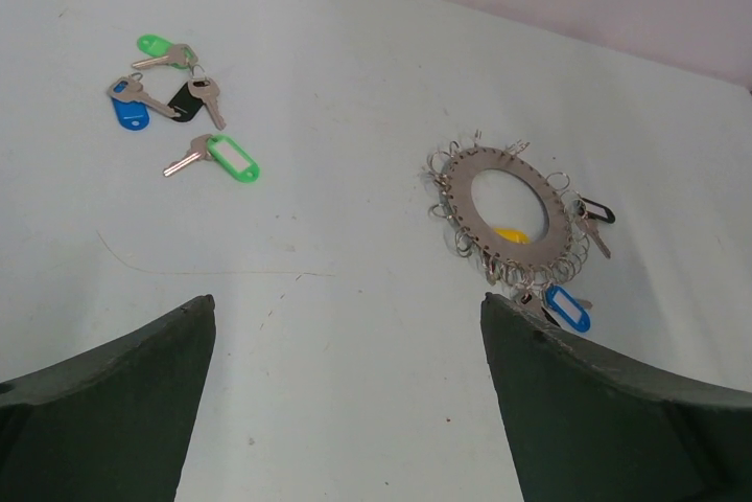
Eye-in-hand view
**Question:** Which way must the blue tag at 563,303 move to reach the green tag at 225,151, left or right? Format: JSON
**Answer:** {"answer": "left"}

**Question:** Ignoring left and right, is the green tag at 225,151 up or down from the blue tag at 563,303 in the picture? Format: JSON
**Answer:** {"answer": "up"}

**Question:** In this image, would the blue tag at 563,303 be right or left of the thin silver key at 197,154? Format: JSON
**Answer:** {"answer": "right"}

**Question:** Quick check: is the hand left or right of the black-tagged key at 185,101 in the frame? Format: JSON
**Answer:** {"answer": "right"}

